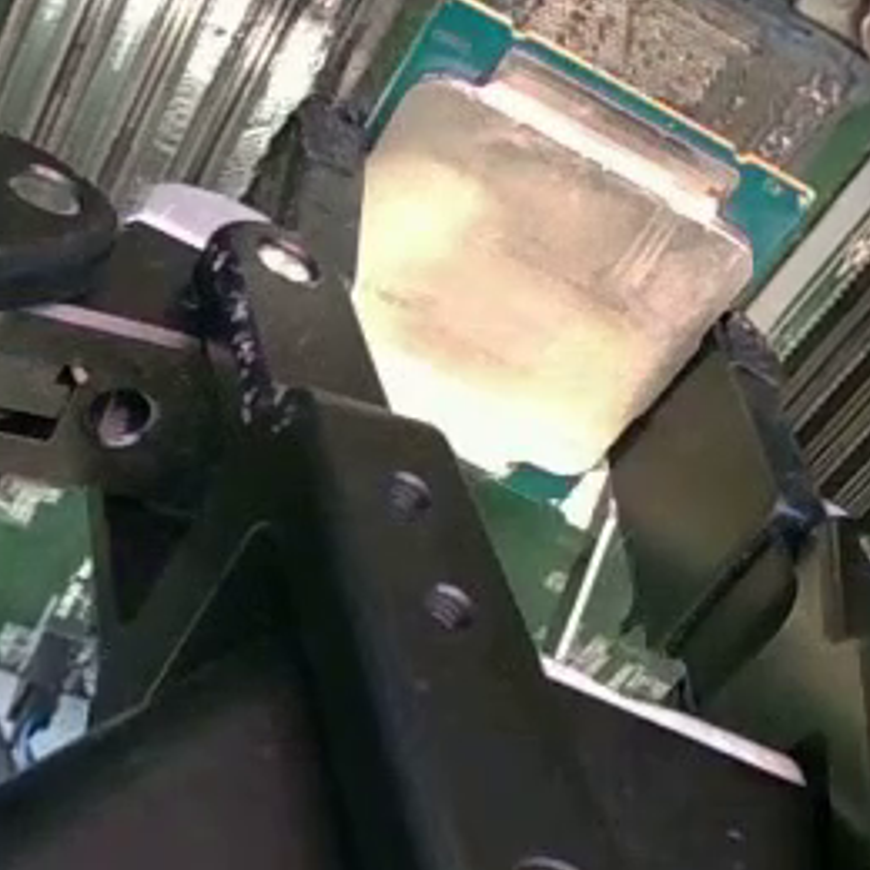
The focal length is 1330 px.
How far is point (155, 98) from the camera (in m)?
0.177
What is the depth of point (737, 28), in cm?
16.7
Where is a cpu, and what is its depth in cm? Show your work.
Location: (550, 232)
Edge pixels: (367, 166), (691, 355)
Span in pixels = √((691 - 367)² + (355 - 166)²) = 375 px
True span ≈ 4.2 cm
Distance from the camera = focal length × true span / span in pixels = 1330 × 4.2 / 375 = 14.9 cm
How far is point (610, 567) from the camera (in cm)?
22.7
